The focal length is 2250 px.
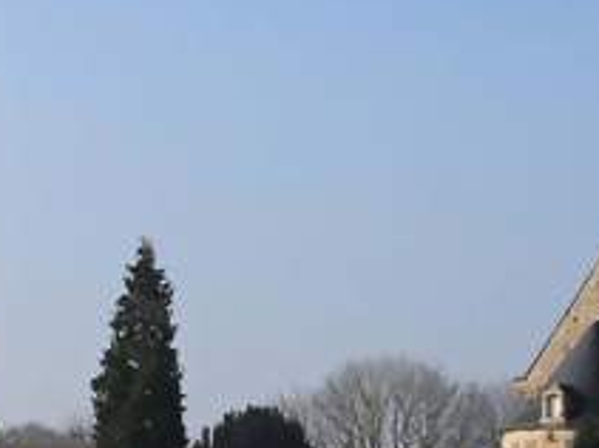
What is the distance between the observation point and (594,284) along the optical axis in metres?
77.2

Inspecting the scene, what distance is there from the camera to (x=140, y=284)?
70.8 meters

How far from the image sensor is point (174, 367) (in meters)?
69.5

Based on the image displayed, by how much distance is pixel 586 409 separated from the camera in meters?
70.9

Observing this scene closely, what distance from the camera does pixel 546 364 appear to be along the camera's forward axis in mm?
77391

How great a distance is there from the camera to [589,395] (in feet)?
234

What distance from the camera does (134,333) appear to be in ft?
231

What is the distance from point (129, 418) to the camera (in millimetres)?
67812

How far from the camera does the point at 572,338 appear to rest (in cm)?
7695
